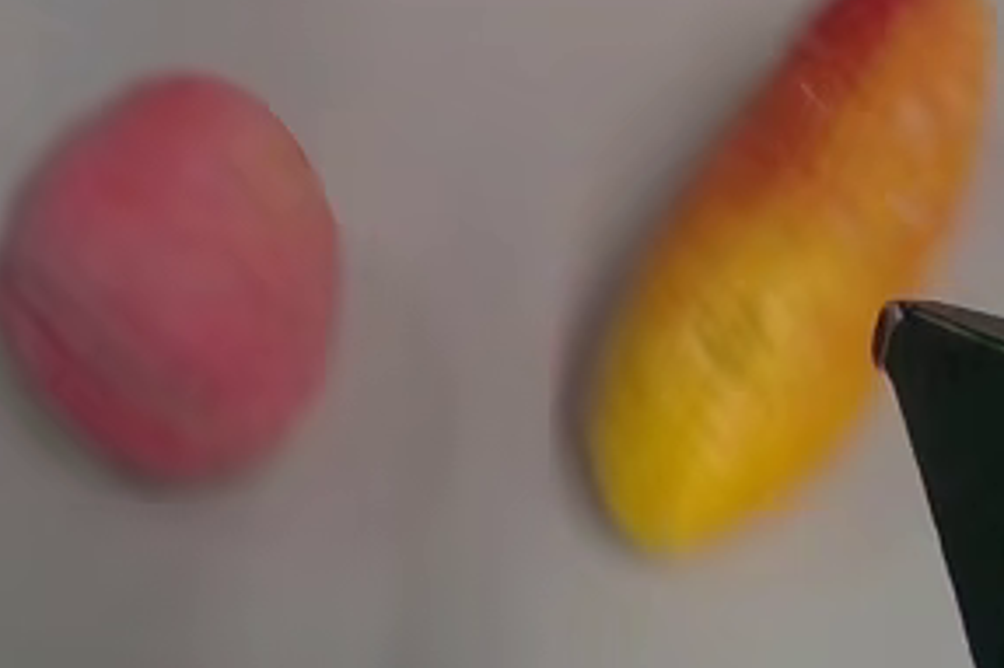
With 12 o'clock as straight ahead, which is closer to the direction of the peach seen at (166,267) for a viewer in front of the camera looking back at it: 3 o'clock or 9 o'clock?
3 o'clock
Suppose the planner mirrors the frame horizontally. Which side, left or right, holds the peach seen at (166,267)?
right
